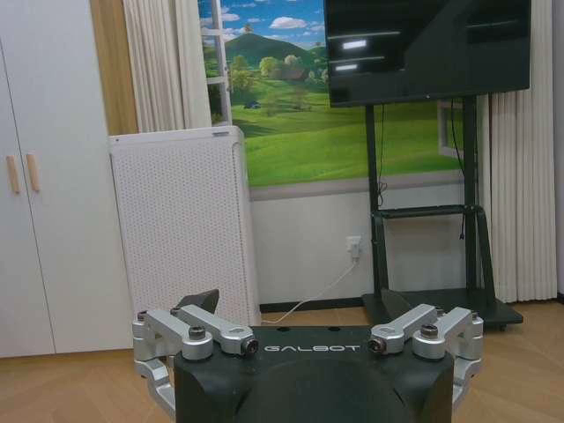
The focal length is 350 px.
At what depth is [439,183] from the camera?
200.6 centimetres

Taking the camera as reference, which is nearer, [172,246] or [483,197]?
[172,246]

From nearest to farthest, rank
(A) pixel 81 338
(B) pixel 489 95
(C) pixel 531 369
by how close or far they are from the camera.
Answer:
(C) pixel 531 369, (A) pixel 81 338, (B) pixel 489 95

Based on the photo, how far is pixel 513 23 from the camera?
1.636 metres

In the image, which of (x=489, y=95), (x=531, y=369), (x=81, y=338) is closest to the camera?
(x=531, y=369)

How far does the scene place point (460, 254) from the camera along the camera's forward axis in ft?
6.762

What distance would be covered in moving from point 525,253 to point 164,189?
6.331 feet

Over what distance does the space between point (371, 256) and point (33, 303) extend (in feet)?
5.845

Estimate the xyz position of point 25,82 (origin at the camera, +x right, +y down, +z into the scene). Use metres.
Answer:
(-1.111, -0.581, 1.487)

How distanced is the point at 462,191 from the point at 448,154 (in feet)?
0.767

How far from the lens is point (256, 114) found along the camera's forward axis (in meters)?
1.974

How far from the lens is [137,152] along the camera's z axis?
1480mm

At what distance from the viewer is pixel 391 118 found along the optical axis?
6.421 ft

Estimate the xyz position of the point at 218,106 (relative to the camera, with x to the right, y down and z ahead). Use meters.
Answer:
(-0.363, -0.629, 1.972)

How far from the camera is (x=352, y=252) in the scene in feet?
6.733

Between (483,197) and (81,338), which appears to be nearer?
(81,338)

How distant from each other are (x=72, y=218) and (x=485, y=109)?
84.08 inches

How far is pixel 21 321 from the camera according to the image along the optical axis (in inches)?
64.93

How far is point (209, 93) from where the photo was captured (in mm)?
1966

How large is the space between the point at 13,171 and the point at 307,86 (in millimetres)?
1500

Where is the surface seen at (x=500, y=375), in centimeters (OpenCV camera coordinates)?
(86.6, 63.2, 136.0)

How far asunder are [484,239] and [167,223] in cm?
155.2
